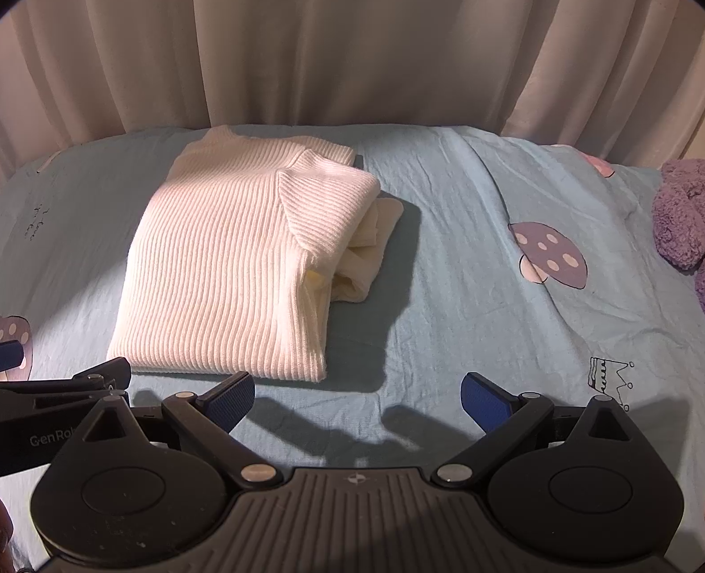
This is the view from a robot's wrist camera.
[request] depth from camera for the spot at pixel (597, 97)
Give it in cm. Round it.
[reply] That's 40cm.
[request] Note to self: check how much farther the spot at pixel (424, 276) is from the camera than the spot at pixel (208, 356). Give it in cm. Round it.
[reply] Just about 8cm.
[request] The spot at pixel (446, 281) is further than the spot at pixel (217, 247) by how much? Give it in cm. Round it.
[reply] That's about 5cm.
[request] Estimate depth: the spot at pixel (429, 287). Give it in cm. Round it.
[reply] The spot at pixel (429, 287) sits about 27cm away.
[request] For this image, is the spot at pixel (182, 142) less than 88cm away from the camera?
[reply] Yes.
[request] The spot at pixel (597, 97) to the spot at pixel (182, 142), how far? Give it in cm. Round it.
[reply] Looks like 70cm.
